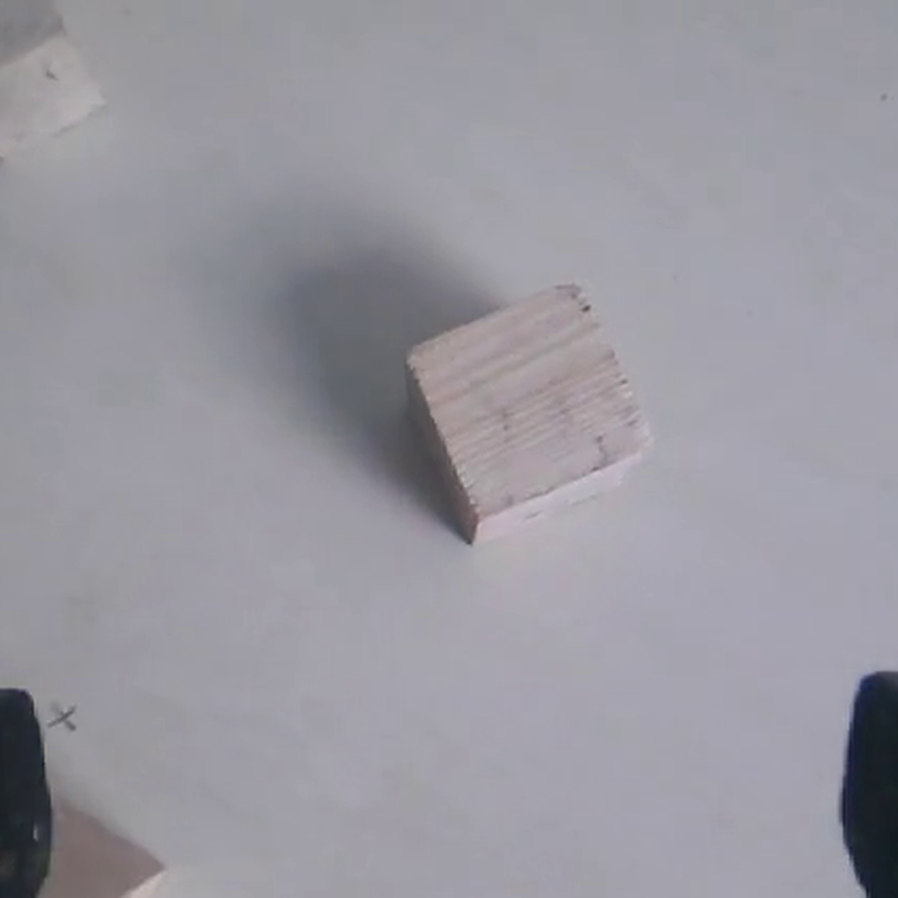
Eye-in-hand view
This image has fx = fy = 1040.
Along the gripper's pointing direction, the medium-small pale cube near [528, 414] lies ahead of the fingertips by 15.3 cm.
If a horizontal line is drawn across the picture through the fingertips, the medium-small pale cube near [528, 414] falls above it.
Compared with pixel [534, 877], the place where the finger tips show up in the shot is higher.
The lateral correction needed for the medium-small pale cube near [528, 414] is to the right.
